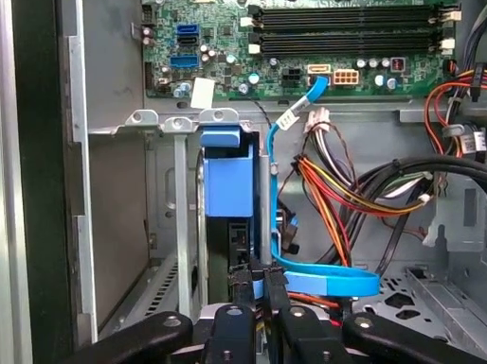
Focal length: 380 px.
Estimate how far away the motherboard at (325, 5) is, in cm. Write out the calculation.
Actual size ≈ 24.0 cm
Endpoints: (142, 5), (456, 5)
Size in pixels = 456 − 142 = 314 px
Distance = focal length × actual size / size in pixels = 380 × 24.0 / 314 = 29.0 cm
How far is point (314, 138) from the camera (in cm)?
29.6
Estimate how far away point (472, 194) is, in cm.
25.5
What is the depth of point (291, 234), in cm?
30.2
